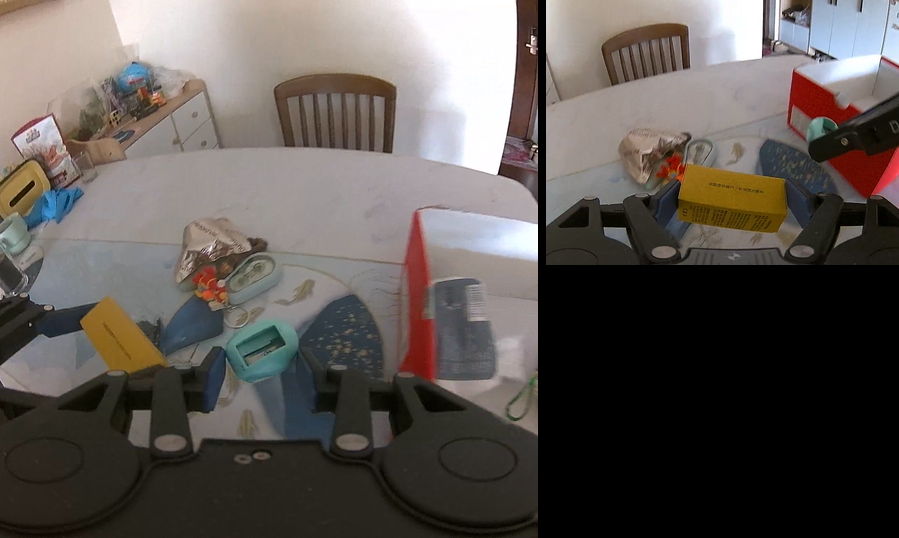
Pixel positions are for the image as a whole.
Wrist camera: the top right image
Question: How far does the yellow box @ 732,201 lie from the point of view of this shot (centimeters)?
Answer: Its depth is about 13.6 centimeters.

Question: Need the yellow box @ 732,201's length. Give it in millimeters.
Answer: I'd say 66 millimeters.

